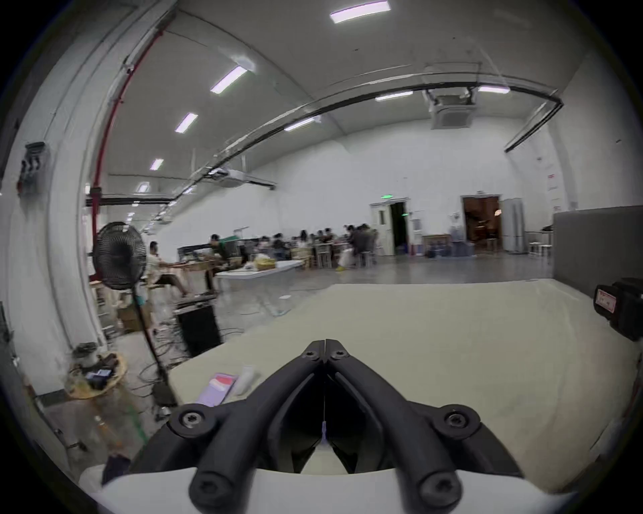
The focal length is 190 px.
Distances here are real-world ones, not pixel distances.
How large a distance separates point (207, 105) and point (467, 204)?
922.4 centimetres

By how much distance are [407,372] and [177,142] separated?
27.860 ft

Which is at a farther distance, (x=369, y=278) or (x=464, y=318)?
(x=369, y=278)

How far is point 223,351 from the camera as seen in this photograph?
26.26 inches

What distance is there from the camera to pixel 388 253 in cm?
700.3

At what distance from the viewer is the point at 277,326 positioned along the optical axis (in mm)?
918

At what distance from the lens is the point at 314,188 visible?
795.0cm

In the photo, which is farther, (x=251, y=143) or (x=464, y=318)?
(x=251, y=143)

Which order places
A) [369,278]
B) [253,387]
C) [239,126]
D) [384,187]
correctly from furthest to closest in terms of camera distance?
[384,187] → [239,126] → [369,278] → [253,387]

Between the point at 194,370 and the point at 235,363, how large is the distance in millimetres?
165

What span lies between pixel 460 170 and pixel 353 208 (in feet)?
14.671

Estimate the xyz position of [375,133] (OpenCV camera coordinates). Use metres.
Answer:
(2.155, -4.981, 6.413)

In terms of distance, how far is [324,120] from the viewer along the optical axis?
521.9 centimetres

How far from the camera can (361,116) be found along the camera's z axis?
565.5 cm

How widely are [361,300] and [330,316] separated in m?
0.296

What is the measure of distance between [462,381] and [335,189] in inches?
309.81

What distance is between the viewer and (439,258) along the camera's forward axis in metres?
5.420

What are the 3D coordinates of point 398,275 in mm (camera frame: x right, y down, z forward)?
(1670, 396, 3938)

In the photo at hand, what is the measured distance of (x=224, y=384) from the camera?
0.455 meters

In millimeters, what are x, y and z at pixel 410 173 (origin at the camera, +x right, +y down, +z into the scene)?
(3285, -3107, 6127)

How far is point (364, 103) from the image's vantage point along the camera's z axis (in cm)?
484.4

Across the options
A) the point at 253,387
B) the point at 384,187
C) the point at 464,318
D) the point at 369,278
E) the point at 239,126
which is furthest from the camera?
the point at 384,187
